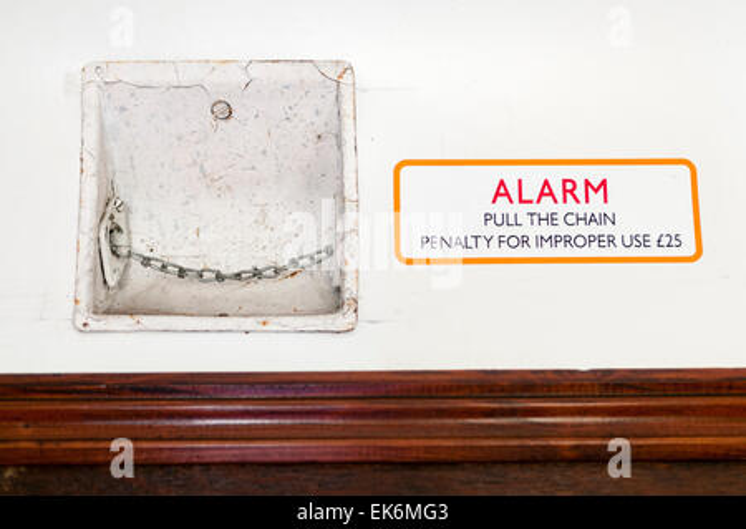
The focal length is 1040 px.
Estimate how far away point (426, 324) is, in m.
0.58
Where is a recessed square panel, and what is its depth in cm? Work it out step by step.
Position in the image: (217, 194)
Edge pixels: (78, 244), (353, 151)
Size in pixels = sqrt((353 - 78)**2 + (244 - 151)**2) = 290 px
True size ~ 17.1 cm
Depth = focal length * true size / size in pixels = 1040 * 17.1 / 290 = 61.3 cm
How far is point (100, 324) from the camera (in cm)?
57.2
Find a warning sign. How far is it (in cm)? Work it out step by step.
Position in the image: (547, 209)
Edge pixels: (395, 213), (697, 209)
Size in pixels = sqrt((697 - 395)**2 + (213 - 209)**2) = 302 px
True size ~ 17.2 cm
Depth = focal length * true size / size in pixels = 1040 * 17.2 / 302 = 59.2 cm
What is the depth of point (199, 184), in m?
0.62
